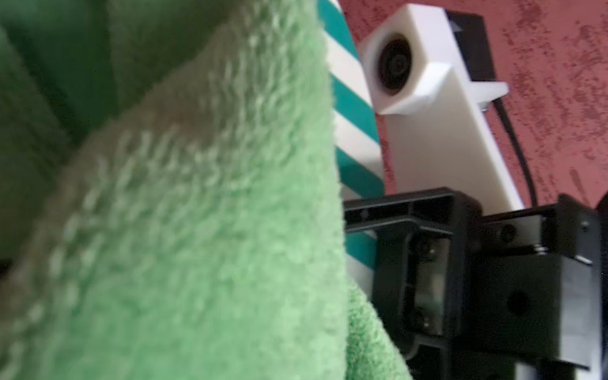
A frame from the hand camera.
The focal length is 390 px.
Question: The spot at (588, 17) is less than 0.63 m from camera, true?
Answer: Yes

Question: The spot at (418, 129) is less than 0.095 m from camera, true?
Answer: No

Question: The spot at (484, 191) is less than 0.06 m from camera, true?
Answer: No

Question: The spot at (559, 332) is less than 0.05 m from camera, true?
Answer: No

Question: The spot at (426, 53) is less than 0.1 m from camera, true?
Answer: No

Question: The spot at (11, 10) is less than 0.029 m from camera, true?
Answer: No

